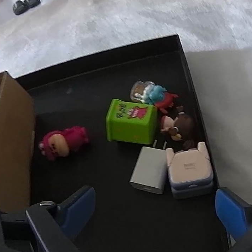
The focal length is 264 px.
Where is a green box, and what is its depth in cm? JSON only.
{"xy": [131, 120], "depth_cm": 29.0}
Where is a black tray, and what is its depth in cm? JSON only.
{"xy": [120, 227], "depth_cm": 27.1}
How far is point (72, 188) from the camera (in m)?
0.309
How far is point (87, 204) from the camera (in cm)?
11.9
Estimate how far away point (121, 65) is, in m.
0.412
